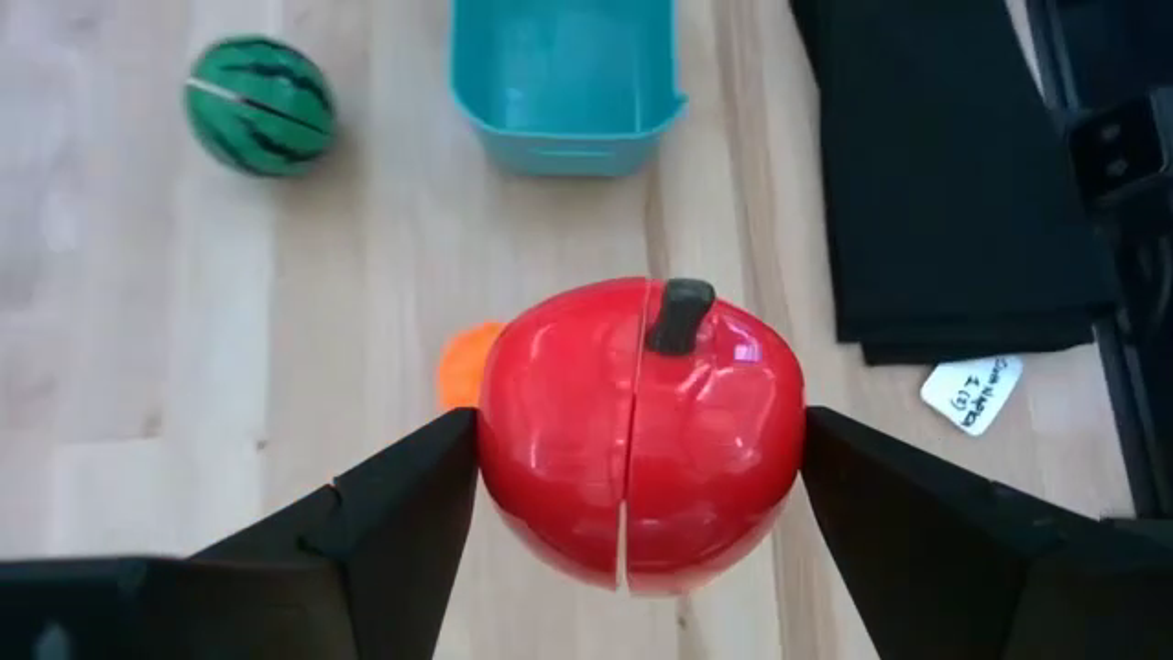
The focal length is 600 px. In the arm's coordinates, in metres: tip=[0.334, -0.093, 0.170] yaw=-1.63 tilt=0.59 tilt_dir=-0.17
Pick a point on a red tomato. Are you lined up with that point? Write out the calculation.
Red tomato: pixel (642, 431)
Going straight down, the gripper lands at: (646, 438)
Gap right in the picture: about -0.005 m
Gap up in the picture: about 0.000 m
Picture right, in the arm's axes = (cos(yaw), sin(yaw)) = (cos(-1.63), sin(-1.63)) = (-0.059, -0.998)
Picture up, in the arm's axes = (-sin(yaw), cos(yaw)) = (0.998, -0.059)
Move = gap right * picture right + gap up * picture up = -0.005 * (-0.059, -0.998) + 0.000 * (0.998, -0.059) = (0.000, 0.005) m
Goal = tip + move = (0.334, -0.093) + (0.000, 0.005) = (0.334, -0.088) m
Distance to move = sqrt(0.000^2 + 0.005^2) = 0.005 m
Lined up (within 0.02 m)? 0.005 < 0.02, so yes
